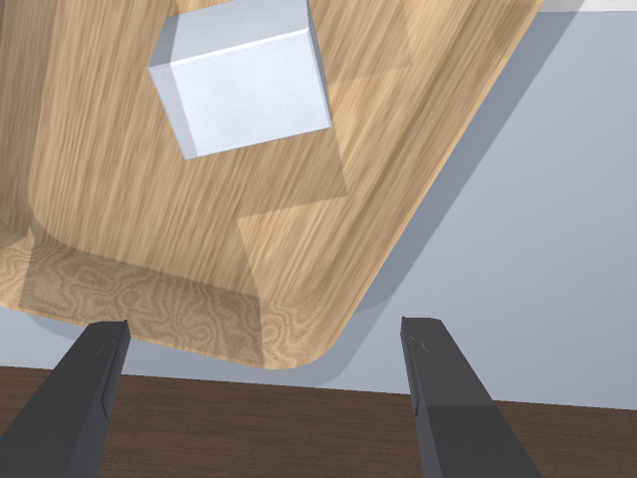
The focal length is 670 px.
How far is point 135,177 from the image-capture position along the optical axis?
0.340 m

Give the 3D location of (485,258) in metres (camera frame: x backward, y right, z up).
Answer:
(-0.390, 0.096, -0.011)

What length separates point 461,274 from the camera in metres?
0.397

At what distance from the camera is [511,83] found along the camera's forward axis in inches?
12.66

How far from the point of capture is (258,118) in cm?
26.2

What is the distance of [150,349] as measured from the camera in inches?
16.76

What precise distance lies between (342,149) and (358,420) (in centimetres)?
166.6

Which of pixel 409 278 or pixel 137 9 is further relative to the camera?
pixel 409 278

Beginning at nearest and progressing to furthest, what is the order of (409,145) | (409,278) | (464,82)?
(464,82)
(409,145)
(409,278)

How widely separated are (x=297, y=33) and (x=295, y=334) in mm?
186

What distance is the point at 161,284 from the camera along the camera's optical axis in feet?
1.230

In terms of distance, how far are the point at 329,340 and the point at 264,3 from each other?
0.171m

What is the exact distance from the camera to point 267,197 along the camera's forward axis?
1.154 ft

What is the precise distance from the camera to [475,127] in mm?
336

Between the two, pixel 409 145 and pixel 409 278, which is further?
pixel 409 278

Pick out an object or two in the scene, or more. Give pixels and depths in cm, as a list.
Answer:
- block (240, 75): 25.1 cm
- bin (213, 231): 36.4 cm

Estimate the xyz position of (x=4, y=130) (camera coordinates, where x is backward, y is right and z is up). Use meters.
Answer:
(-0.319, -0.154, 0.053)

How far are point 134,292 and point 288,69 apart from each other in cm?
17.1
